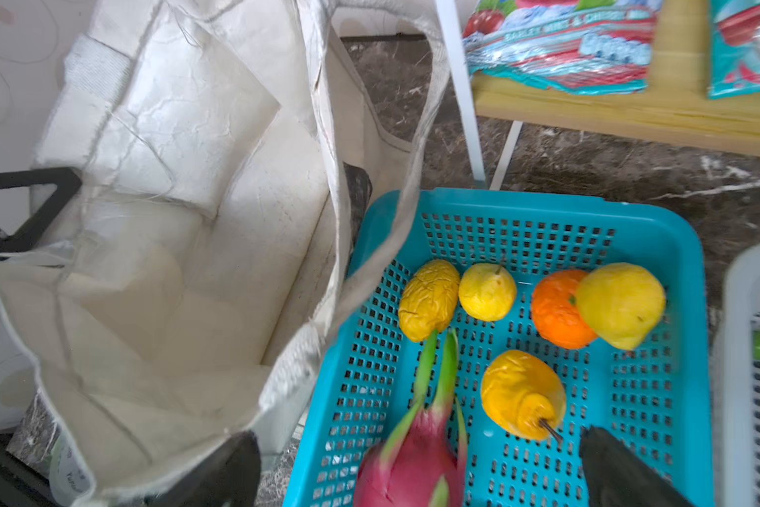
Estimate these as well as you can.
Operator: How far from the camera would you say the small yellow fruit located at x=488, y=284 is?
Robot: 30.3 cm
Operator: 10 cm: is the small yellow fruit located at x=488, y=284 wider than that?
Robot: nope
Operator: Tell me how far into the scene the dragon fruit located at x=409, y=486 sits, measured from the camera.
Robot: 24.3 cm
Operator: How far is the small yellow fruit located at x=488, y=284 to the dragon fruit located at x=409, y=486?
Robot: 16.3 cm
